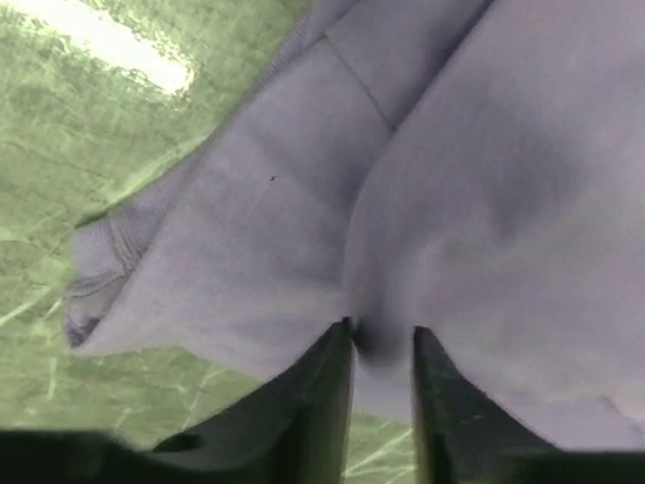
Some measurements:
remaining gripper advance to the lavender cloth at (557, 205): 0.037 meters
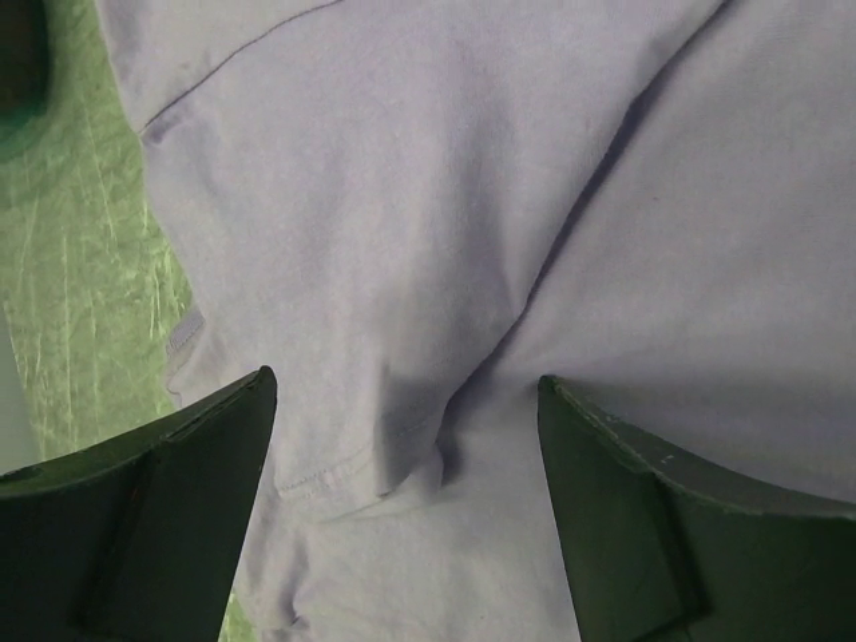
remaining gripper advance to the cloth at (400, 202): 0.045 meters
